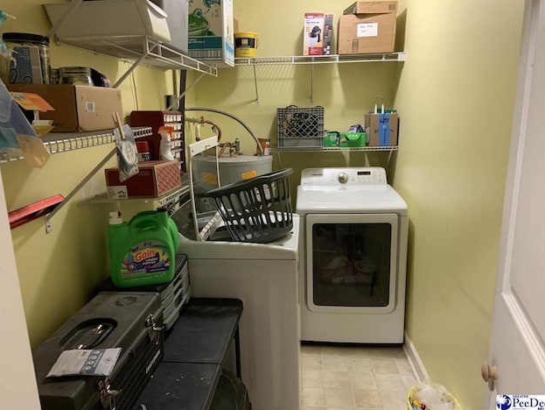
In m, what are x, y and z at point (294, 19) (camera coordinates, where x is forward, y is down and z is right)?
(2.91, -1.33, 0.16)

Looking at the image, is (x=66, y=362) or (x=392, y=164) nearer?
(x=66, y=362)

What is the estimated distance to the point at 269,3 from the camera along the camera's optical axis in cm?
290

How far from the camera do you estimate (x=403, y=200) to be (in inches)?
103

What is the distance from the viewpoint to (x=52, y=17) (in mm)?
1232

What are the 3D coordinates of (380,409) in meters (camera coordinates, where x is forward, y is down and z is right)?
(2.14, 1.07, 0.57)

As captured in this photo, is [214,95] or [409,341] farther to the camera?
[214,95]

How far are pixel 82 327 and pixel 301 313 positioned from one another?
1.69 meters

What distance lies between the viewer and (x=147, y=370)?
4.04 ft

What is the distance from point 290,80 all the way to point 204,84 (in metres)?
0.65

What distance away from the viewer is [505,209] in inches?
36.6

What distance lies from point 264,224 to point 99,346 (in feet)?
3.01

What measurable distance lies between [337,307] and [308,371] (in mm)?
425

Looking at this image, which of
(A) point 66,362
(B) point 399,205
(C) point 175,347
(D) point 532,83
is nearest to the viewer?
(D) point 532,83

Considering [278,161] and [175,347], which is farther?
[278,161]

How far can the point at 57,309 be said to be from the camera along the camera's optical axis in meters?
1.31

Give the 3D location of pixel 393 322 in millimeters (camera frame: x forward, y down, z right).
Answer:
(2598, 750, 770)

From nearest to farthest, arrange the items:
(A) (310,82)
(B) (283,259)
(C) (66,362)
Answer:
(C) (66,362) → (B) (283,259) → (A) (310,82)

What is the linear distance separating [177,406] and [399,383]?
63.5 inches

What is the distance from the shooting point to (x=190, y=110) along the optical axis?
8.87 feet

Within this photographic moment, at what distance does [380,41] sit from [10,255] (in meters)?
2.63

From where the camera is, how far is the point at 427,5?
222 centimetres

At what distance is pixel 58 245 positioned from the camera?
4.28 feet
